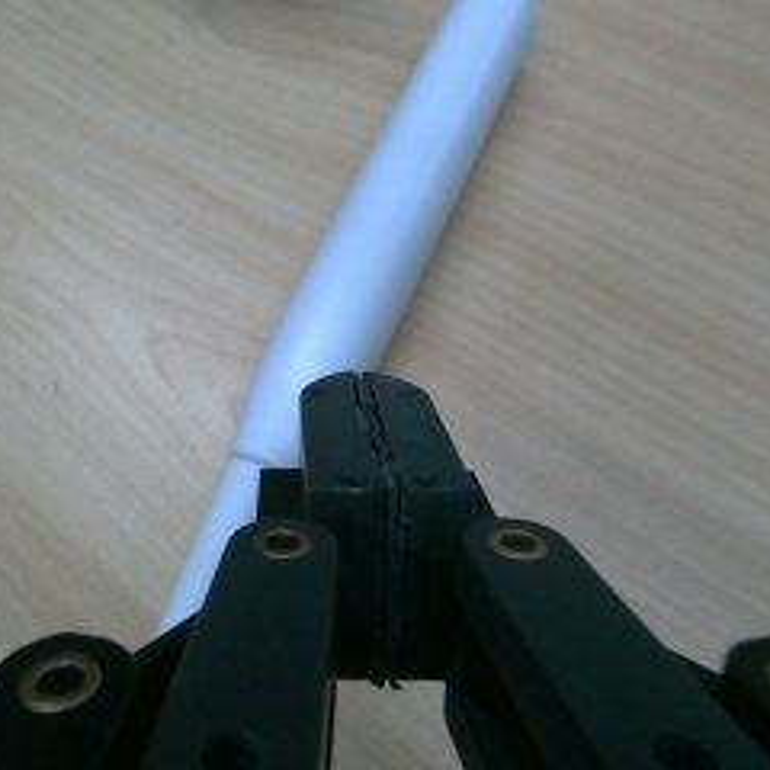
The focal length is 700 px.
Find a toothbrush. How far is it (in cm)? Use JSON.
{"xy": [409, 210], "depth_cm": 16.4}
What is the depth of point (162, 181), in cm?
19.6
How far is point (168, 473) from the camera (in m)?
0.158
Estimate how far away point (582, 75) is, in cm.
20.0
